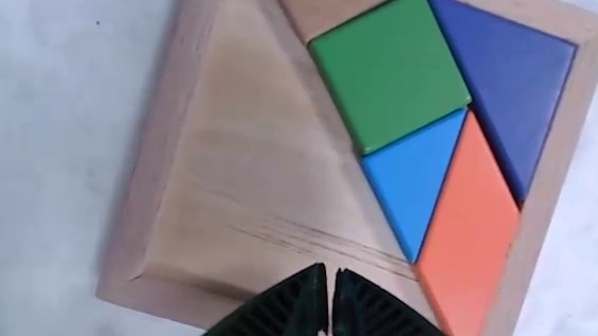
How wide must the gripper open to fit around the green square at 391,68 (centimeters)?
approximately 3.5 centimeters
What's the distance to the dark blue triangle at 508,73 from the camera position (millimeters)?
approximately 136 millimeters
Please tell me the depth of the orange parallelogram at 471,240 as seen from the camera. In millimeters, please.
approximately 138 millimeters
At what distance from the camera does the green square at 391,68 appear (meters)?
approximately 0.133 meters
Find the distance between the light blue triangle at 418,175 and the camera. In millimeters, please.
approximately 135 millimeters
